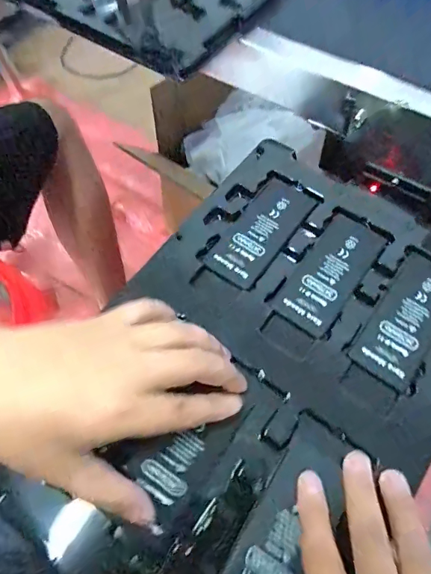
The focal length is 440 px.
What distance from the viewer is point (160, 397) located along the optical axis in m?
0.233

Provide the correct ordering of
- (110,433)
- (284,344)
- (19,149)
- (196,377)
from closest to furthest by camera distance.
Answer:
(110,433)
(196,377)
(284,344)
(19,149)

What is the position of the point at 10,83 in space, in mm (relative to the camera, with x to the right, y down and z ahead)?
(-746, -740, 1596)

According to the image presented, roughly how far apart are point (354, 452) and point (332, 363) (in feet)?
0.187

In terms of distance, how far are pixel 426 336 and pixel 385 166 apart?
15.3 cm

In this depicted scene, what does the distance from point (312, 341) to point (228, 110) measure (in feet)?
2.387

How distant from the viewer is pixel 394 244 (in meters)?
0.325

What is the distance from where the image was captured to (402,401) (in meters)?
0.274

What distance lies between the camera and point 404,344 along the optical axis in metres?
0.292

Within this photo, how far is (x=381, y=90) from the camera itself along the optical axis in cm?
32.8

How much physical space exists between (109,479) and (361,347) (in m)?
0.176

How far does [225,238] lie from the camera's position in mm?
334

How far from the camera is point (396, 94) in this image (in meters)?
0.320

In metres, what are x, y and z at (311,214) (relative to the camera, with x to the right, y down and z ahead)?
(0.075, -0.056, 0.338)

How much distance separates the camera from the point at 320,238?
33.0 centimetres

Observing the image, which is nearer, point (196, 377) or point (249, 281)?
point (196, 377)

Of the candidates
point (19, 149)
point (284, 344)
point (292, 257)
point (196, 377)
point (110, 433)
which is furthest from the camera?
point (19, 149)

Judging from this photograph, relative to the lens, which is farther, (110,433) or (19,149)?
(19,149)

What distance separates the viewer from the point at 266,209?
1.133 ft

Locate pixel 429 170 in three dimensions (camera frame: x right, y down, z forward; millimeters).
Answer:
(175, -96, 350)

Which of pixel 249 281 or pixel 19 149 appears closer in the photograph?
pixel 249 281

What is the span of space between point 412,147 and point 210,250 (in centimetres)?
18.3

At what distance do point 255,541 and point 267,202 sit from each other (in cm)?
23.4
